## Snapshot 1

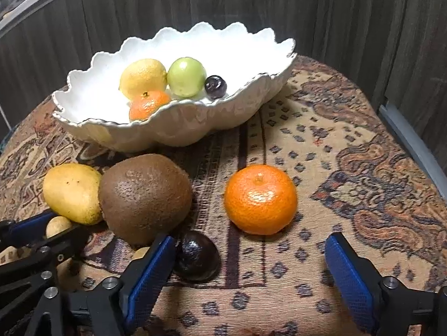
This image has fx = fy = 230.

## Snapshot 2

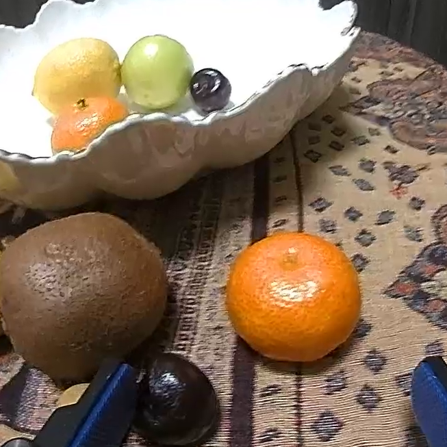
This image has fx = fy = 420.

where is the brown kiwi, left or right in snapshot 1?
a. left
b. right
a
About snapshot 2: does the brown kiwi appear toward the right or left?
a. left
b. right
a
